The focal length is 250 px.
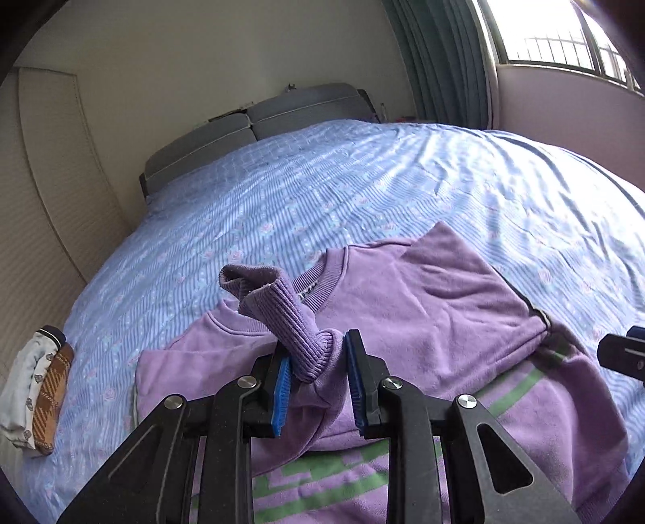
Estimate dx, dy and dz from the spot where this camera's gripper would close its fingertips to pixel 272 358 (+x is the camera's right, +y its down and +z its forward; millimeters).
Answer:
(-18, -1, -38)

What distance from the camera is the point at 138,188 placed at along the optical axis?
1647 mm

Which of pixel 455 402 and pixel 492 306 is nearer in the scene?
pixel 455 402

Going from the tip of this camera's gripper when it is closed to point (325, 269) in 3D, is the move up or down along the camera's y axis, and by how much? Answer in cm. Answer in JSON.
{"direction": "up", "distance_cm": 4.0}

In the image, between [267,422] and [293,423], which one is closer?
[267,422]

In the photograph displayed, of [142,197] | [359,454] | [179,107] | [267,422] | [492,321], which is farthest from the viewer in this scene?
[142,197]

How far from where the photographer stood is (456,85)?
1.252m

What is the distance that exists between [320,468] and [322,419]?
0.049 meters

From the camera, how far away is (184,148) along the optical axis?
4.768ft

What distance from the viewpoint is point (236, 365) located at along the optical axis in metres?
0.187

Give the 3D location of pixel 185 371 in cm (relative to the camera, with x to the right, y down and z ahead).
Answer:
(-12.7, 9.3, 19.7)

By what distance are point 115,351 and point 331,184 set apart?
469 mm

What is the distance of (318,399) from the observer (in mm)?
103

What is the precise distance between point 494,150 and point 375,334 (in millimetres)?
620

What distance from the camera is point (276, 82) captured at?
1.578 metres

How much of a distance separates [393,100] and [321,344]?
8.323 ft

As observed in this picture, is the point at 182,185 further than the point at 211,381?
Yes

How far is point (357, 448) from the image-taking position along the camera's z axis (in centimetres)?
13.3

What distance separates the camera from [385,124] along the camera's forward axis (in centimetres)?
130.8

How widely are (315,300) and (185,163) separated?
1743 mm

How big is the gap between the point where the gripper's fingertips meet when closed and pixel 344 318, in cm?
7.8

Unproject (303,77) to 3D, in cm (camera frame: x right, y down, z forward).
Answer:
(-12.9, -166.0, 160.7)

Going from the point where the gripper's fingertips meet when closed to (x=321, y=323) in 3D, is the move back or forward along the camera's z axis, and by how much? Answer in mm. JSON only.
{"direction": "forward", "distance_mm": 77}

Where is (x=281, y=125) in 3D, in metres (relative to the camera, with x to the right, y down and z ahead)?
(-0.267, -1.042, 1.508)

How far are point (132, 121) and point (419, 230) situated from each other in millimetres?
2363

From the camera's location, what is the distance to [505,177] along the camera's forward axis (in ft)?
1.108

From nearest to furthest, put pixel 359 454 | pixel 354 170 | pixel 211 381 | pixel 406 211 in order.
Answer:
pixel 359 454
pixel 211 381
pixel 406 211
pixel 354 170
